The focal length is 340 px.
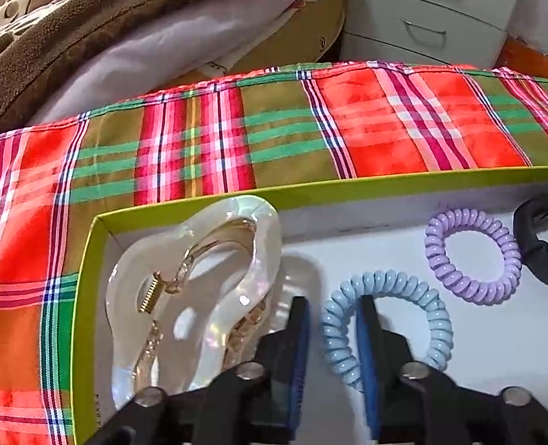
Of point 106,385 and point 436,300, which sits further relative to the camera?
point 436,300

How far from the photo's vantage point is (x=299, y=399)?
81 mm

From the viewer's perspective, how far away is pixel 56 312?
132mm

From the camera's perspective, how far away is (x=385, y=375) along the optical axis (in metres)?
0.08

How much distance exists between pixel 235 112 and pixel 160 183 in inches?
2.53

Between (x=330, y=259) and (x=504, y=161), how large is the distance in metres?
0.14

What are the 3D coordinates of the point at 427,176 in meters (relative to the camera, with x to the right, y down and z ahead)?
(0.065, -0.020, 0.132)

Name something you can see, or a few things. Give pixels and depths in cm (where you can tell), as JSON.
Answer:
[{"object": "black band", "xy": [547, 237]}, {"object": "light blue spiral hair tie", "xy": [436, 313]}, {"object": "plaid cloth", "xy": [390, 118], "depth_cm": 19.0}, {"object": "purple spiral hair tie", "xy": [471, 251]}]

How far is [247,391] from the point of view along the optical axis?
75 mm

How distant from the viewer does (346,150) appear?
176 millimetres

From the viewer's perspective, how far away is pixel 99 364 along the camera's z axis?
0.11 m

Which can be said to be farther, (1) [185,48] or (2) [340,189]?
(1) [185,48]

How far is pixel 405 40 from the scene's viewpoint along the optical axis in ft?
2.19

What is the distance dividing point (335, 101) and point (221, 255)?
4.87 inches

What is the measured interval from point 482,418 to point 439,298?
0.07 metres

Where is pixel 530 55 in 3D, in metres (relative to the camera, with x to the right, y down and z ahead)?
(0.731, -0.506, 0.676)

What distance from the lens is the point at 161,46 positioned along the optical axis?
0.35m

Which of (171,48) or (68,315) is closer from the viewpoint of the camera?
(68,315)
